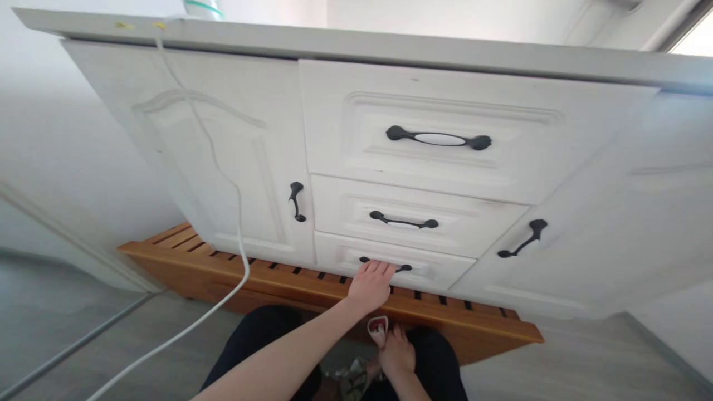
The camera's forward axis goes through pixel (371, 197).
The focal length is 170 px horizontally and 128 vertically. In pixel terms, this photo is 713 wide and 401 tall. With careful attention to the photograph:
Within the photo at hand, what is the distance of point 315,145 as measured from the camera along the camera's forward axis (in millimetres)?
284

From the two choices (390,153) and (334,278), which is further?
(334,278)

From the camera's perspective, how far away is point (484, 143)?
0.736ft

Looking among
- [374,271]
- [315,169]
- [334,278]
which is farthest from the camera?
[334,278]

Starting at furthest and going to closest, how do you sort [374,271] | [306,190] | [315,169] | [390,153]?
1. [374,271]
2. [306,190]
3. [315,169]
4. [390,153]

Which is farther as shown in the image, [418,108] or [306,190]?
[306,190]

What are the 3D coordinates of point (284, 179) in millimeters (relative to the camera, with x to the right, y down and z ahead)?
(-175, -49, 350)

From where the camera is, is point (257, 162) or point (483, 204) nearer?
point (483, 204)

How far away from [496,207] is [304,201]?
37.5 centimetres

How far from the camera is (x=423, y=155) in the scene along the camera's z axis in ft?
0.822

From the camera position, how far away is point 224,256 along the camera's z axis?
0.626 metres

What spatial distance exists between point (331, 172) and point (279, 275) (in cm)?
53.5

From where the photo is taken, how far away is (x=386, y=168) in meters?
0.279

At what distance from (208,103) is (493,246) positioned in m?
0.628

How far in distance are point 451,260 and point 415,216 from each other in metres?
0.199

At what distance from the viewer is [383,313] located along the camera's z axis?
0.533m

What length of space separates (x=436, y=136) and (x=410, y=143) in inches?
1.47

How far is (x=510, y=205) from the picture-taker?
0.297 m

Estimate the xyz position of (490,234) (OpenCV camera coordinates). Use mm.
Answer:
(241, 98, 349)

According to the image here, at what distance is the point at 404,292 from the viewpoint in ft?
1.873

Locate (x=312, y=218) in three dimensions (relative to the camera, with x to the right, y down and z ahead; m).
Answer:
(-0.140, 0.067, 0.413)

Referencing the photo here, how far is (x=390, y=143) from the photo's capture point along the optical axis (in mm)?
247

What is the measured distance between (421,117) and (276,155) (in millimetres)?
259
